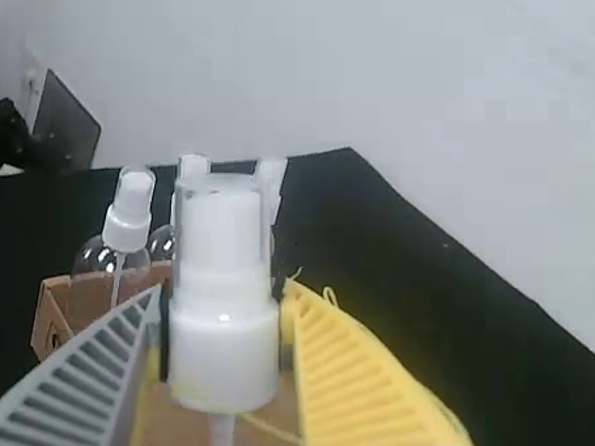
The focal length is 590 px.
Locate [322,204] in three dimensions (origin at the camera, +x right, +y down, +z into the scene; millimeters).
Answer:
(28, -21, 688)

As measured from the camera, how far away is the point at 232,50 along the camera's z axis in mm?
969

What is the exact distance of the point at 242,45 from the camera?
94.9cm

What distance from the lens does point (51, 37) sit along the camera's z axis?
1.46 m

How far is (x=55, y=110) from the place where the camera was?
4.824ft

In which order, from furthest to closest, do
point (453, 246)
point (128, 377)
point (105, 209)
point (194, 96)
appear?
point (194, 96), point (453, 246), point (105, 209), point (128, 377)

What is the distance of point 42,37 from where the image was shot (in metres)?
1.50

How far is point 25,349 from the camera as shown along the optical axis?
1.203 feet

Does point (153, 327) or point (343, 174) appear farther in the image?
point (343, 174)

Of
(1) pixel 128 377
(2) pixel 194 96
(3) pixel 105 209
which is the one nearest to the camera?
(1) pixel 128 377

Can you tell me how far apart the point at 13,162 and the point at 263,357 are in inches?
61.48

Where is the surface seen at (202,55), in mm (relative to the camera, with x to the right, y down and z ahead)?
(-167, -295, 1026)

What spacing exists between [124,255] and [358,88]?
1.780 ft

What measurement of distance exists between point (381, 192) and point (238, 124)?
0.32 metres

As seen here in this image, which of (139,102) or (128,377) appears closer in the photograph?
(128,377)

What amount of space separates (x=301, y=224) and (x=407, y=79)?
247 mm

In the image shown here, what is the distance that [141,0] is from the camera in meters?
1.15

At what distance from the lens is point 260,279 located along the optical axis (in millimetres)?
127

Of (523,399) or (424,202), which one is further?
(424,202)

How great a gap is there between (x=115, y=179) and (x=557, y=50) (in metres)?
0.46

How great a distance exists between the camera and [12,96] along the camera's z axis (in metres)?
1.68

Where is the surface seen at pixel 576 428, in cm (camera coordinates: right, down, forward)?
(23.6, 17.5, 54.3)

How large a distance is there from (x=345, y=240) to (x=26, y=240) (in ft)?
1.08
